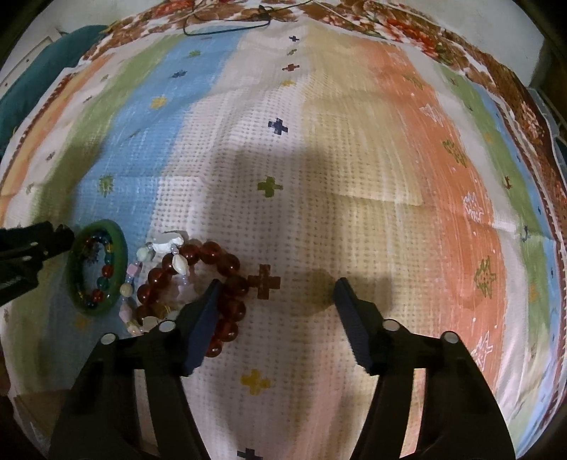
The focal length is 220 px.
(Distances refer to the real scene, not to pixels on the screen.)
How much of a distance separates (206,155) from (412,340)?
162mm

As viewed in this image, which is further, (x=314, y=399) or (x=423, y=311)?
(x=423, y=311)

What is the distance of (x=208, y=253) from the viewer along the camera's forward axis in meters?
0.12

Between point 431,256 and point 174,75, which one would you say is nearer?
point 431,256

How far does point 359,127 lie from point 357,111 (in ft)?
0.08

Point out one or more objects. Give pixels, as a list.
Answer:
- green bangle [118,248]

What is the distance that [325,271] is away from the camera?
0.12 metres

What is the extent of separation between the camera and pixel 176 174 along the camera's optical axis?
139mm

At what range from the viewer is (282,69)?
0.641 ft

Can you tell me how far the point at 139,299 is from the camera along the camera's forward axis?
4.16 inches

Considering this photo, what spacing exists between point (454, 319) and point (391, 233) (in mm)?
85

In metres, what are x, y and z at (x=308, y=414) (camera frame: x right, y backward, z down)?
(0.014, -0.090, 0.104)

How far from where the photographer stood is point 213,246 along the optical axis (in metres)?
0.12

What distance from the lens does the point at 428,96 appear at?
0.699ft

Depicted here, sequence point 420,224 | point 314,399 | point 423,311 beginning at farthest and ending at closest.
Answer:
point 420,224
point 423,311
point 314,399

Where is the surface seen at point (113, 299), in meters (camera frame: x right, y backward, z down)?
(-0.111, -0.106, 0.045)

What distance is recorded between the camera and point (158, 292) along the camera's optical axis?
0.365ft

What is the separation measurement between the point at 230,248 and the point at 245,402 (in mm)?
91
